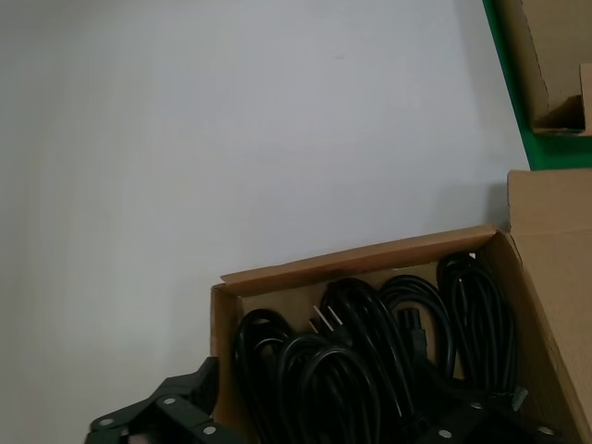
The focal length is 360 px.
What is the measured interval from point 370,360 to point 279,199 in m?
0.144

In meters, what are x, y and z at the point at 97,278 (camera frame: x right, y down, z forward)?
(-0.160, 0.044, 0.288)

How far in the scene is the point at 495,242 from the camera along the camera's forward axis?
0.236 meters

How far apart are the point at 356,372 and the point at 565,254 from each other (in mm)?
154

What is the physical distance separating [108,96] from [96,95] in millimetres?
12

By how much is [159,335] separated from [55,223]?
0.445ft

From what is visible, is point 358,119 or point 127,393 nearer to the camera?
point 127,393

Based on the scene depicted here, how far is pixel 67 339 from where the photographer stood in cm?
27.5

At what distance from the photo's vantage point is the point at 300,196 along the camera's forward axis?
299 millimetres

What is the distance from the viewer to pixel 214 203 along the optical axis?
0.302 metres

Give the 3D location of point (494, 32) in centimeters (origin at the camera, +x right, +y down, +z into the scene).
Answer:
(18.4, -17.9, 33.5)

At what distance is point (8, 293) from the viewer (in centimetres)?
28.9

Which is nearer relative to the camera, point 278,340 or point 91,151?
point 278,340

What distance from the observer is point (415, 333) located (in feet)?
0.808

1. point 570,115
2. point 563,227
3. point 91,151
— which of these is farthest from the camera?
point 91,151

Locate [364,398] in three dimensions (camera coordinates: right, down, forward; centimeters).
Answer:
(3.7, 9.7, 20.1)

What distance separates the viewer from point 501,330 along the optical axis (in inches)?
8.93

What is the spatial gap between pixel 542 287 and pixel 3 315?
0.387 meters

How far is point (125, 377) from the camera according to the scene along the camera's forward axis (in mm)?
264

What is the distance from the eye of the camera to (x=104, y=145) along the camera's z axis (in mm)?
325

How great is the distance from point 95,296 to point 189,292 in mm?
75

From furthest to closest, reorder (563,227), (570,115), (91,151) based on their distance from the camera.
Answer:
(91,151)
(570,115)
(563,227)
